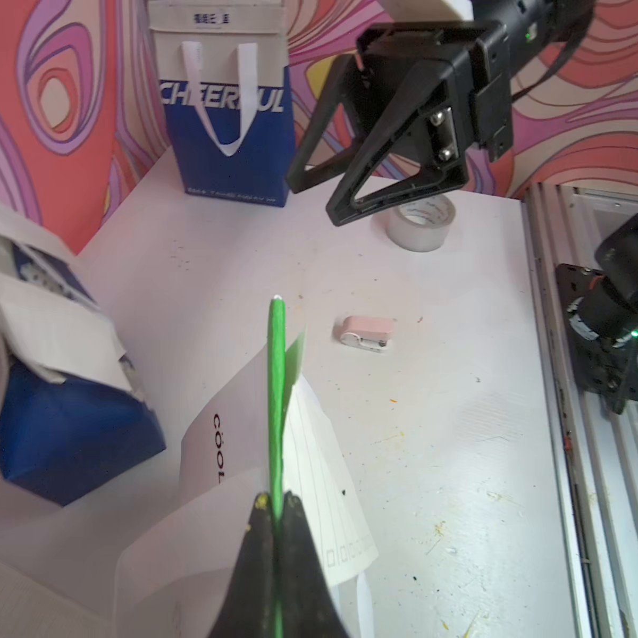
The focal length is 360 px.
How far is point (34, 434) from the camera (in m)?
0.279
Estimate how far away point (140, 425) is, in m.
0.340
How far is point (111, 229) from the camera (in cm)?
63.5
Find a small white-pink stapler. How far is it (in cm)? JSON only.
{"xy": [367, 333], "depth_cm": 46.0}
